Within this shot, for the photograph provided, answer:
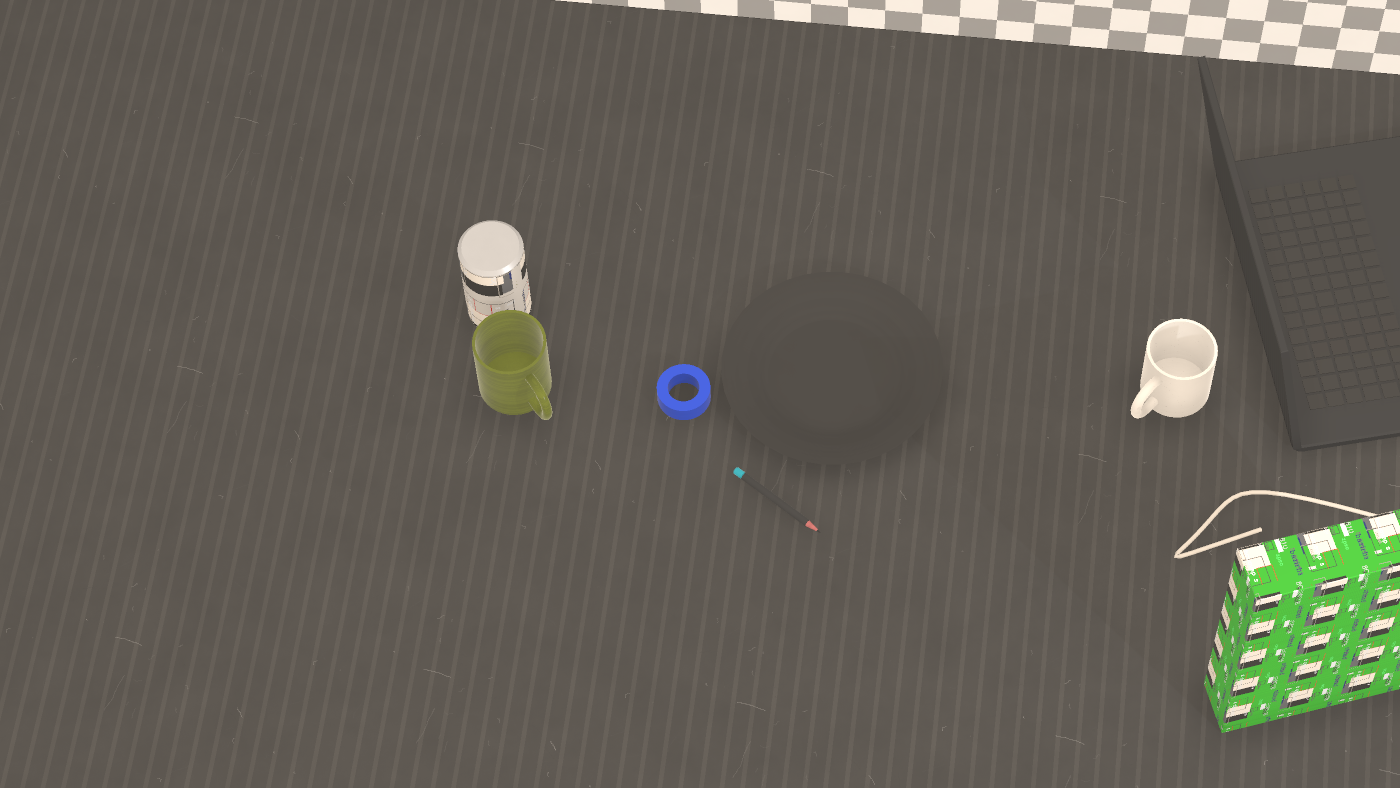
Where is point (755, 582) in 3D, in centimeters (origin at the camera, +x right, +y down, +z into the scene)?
(5.4, 18.5, 336.4)

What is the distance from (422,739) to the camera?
10.801 feet

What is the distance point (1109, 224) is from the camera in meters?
3.552

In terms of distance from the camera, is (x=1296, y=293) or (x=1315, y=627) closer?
(x=1315, y=627)

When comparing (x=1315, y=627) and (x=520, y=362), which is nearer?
(x=1315, y=627)

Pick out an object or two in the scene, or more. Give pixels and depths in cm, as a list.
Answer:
- mug (513, 363): 348.6 cm

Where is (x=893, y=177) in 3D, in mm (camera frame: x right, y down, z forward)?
(202, -226, 3587)

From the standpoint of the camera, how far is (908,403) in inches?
135.54

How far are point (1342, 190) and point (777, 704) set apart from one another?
819 mm

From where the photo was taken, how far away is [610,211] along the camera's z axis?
357.6cm

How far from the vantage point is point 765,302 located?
3.498 m

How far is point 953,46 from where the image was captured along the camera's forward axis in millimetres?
3666

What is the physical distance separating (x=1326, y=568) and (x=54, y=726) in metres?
1.220

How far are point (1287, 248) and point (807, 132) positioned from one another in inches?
20.27

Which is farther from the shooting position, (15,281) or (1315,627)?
(15,281)

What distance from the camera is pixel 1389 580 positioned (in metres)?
3.053

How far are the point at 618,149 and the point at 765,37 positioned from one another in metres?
0.210

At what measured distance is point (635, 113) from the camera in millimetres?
3635
